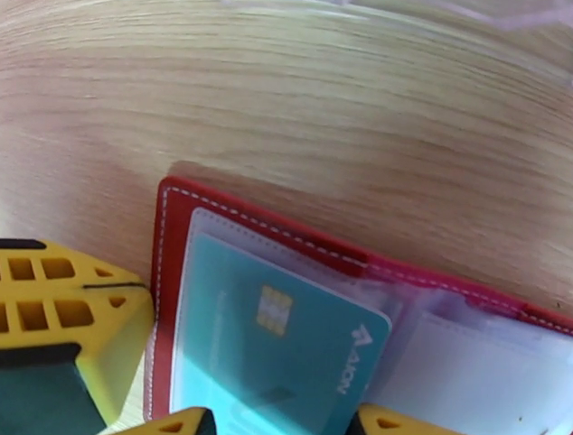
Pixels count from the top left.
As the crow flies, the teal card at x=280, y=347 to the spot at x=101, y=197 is 73 millimetres.
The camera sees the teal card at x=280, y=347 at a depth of 89 millimetres.
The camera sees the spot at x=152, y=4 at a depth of 91 millimetres.
